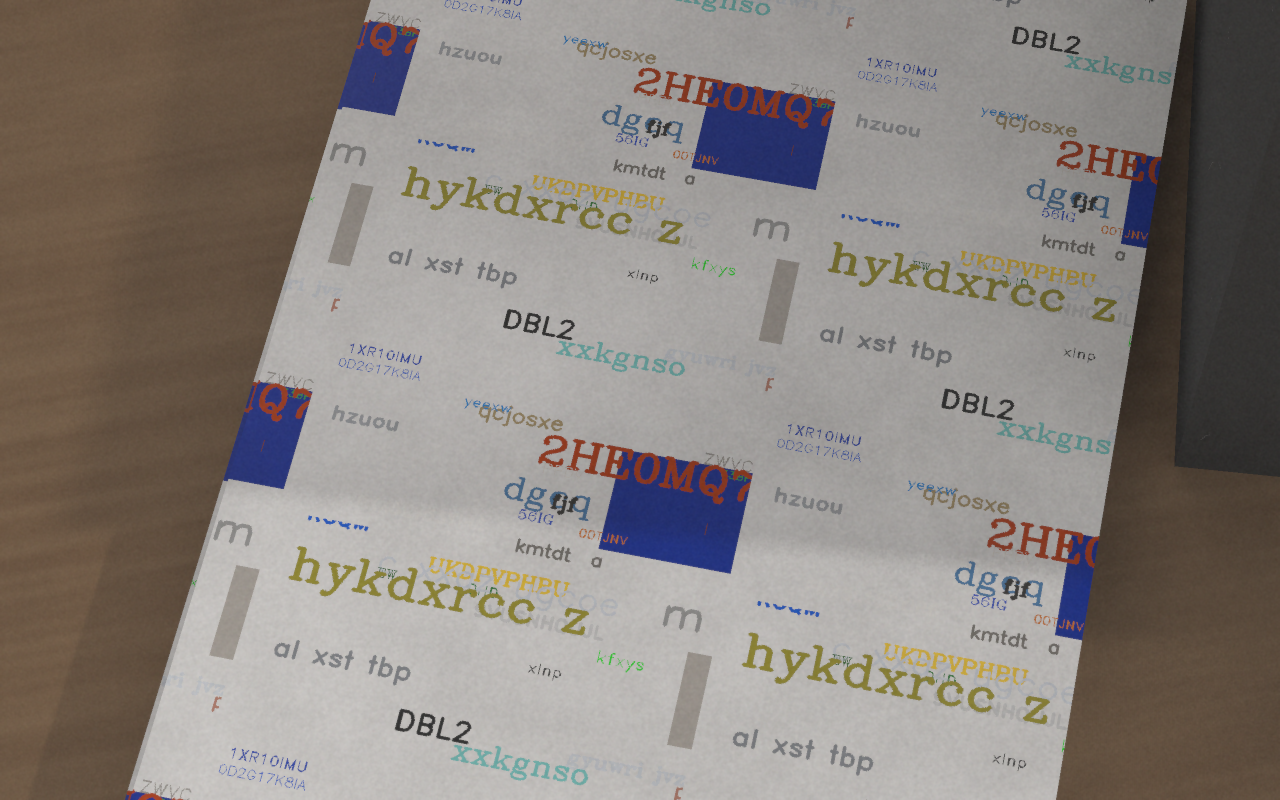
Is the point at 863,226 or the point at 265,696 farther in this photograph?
the point at 863,226

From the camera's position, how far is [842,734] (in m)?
0.502

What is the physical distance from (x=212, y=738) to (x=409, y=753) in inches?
1.19

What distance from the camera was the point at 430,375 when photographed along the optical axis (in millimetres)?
532

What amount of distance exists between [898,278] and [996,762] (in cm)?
8.6

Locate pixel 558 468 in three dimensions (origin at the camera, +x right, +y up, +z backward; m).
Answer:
(-0.013, -0.011, -0.524)

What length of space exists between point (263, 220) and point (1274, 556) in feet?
0.582

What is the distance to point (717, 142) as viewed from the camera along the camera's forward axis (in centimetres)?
55.3

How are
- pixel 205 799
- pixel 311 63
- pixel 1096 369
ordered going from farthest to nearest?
pixel 311 63 > pixel 1096 369 > pixel 205 799

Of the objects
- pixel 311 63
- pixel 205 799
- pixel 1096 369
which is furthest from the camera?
pixel 311 63

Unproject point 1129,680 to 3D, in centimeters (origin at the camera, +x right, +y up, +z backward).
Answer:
(7.7, -4.4, -52.0)

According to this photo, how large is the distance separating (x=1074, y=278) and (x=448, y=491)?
10.8 cm

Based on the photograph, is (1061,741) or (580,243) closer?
(1061,741)

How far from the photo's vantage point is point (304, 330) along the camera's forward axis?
0.536 metres

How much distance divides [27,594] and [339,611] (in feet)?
0.177

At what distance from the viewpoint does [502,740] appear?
501mm

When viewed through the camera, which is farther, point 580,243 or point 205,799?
point 580,243

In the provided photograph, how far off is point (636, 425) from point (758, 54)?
0.074 meters

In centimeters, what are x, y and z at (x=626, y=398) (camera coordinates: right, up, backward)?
(-0.2, 0.0, -53.0)

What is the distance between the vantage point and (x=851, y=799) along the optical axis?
1.629 ft

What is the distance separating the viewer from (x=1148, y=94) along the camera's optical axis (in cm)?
55.7

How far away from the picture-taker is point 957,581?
20.22 inches

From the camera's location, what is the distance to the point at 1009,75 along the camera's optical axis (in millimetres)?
559
